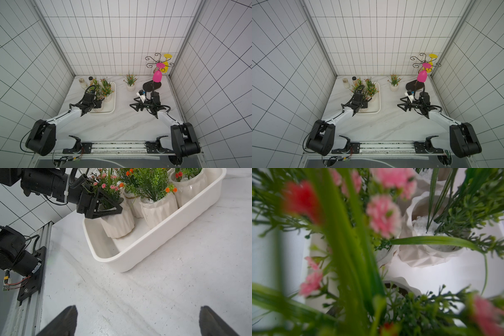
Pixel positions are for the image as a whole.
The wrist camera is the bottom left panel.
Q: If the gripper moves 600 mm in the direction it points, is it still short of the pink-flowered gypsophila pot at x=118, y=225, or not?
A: No.
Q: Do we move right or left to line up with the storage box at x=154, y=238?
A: In the photo, the storage box at x=154, y=238 is found to the right of the gripper.
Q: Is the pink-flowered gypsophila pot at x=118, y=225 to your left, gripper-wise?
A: Yes.
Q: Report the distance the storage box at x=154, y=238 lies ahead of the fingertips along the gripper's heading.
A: To be level with the storage box at x=154, y=238, the gripper must still advance 188 mm.
